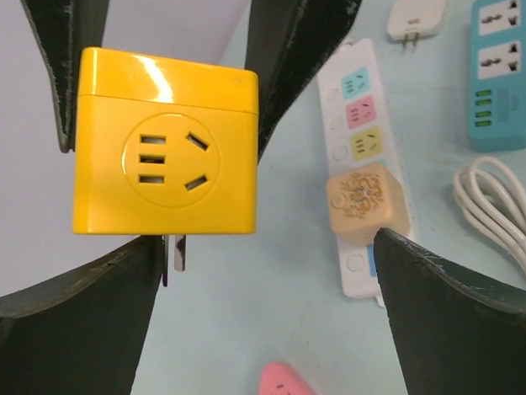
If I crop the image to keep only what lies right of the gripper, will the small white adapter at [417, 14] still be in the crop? Yes.
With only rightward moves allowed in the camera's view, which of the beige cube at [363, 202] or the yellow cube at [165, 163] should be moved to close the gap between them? The yellow cube.
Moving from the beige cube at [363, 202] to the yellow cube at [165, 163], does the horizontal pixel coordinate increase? No.
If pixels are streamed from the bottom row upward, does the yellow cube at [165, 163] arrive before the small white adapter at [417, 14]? Yes.
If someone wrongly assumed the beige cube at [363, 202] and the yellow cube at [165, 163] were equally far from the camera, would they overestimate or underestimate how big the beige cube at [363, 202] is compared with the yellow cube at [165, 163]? Underestimate.
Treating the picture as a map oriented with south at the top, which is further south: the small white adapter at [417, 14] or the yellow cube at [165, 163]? The small white adapter.
